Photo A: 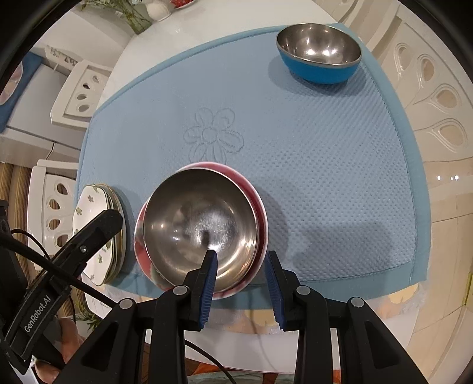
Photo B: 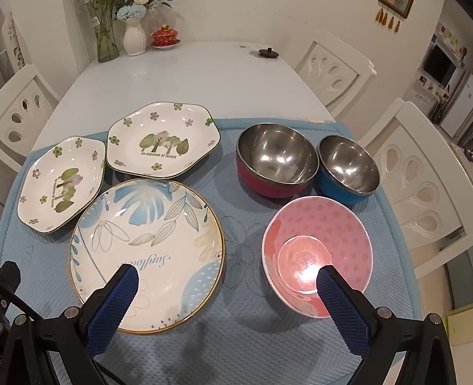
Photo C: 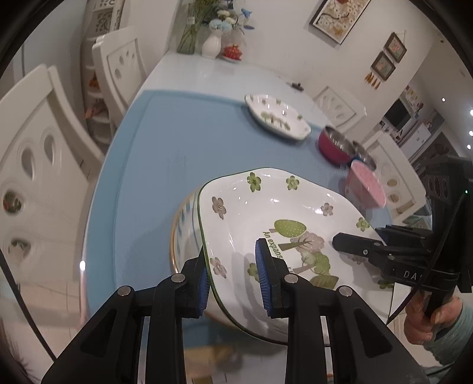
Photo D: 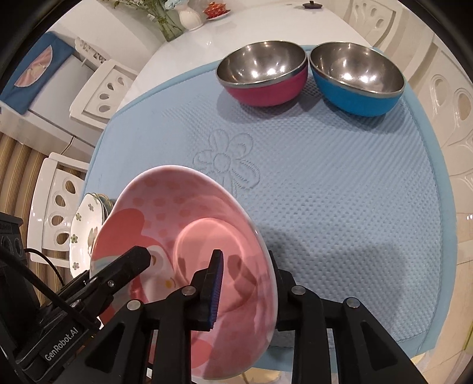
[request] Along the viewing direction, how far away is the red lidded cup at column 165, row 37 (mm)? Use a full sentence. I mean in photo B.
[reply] The red lidded cup at column 165, row 37 lies at roughly 603 mm from the camera.
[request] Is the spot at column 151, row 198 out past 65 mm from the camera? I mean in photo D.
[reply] Yes.
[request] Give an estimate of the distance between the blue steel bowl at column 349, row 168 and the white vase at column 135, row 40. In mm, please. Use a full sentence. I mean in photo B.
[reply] As the crow flies, the blue steel bowl at column 349, row 168 to the white vase at column 135, row 40 is 798 mm.
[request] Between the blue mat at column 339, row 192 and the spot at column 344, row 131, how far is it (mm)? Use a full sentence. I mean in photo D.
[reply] In the real scene, the spot at column 344, row 131 and the blue mat at column 339, row 192 are separated by 77 mm, point to point.
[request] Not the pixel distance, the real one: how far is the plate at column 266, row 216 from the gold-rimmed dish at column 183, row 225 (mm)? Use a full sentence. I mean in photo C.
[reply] The segment joining the plate at column 266, row 216 and the gold-rimmed dish at column 183, row 225 has a length of 89 mm.
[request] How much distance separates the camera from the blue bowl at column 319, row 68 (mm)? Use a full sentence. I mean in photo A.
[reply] The scene depth at the blue bowl at column 319, row 68 is 149 mm.
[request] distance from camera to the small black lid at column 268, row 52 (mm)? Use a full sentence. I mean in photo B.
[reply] From the lens, the small black lid at column 268, row 52 is about 677 mm away.
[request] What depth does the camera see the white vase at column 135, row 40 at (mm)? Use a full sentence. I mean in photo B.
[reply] The camera is separated from the white vase at column 135, row 40 by 566 mm.
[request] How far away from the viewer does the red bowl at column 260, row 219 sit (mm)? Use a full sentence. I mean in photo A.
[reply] Measured from the camera, the red bowl at column 260, row 219 is 150 mm away.
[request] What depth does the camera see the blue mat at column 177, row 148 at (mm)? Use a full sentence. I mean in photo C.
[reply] Measured from the camera, the blue mat at column 177, row 148 is 280 mm away.
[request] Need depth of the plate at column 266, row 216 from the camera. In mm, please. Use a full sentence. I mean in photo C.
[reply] The plate at column 266, row 216 sits 170 mm from the camera.
